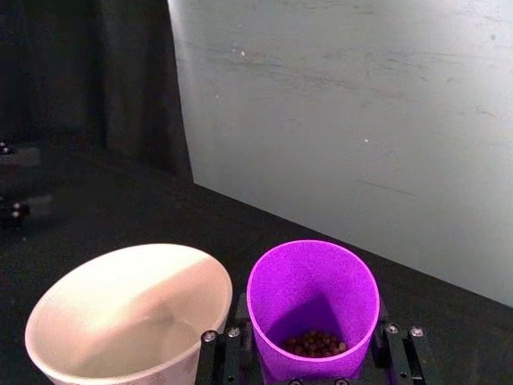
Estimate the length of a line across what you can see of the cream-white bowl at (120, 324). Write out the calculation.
Physical size ~ 13.0 cm
Edges: (29, 316), (226, 316)
Apparent size = 226 - 29 = 197 px
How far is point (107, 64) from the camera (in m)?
0.80
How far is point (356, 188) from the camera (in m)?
0.76
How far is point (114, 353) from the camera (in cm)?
27.7
